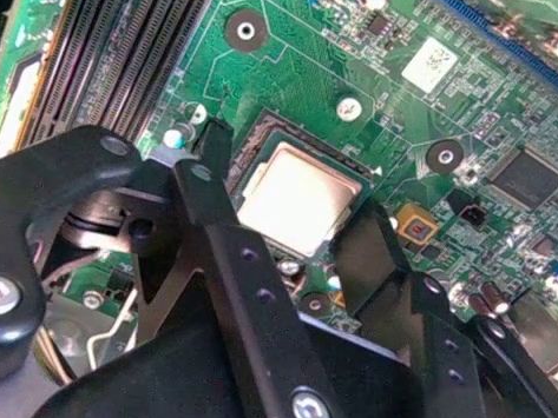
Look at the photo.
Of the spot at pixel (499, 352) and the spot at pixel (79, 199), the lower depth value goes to the spot at pixel (79, 199).
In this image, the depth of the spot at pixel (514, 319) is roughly 184 mm.
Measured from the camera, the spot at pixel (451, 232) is 171 mm away.
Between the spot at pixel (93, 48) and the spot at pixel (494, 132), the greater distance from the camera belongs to the spot at pixel (494, 132).
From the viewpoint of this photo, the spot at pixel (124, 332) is 195 mm away.
